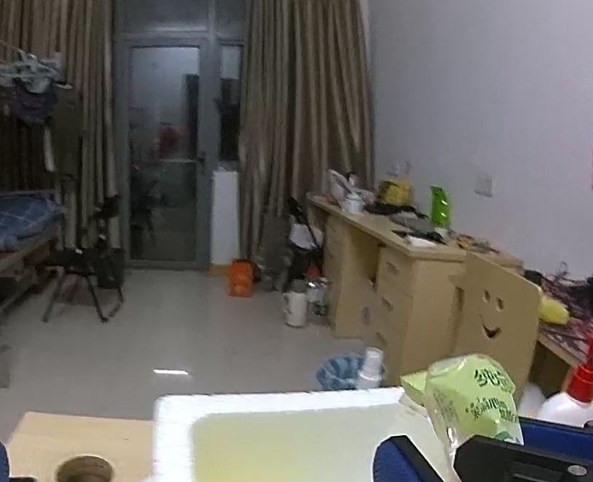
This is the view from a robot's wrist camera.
estimated depth of the spot at pixel column 570, row 357 - 0.82 m
viewer distance to the spot at pixel column 250, row 61 - 3.46 m
the spot at pixel column 507, row 36 camera depth - 1.83 m
the spot at pixel column 507, row 36 / the spot at pixel column 152, row 211 distance - 3.00 m
sensor-to-spot at pixel column 129, row 169 distance - 3.55 m
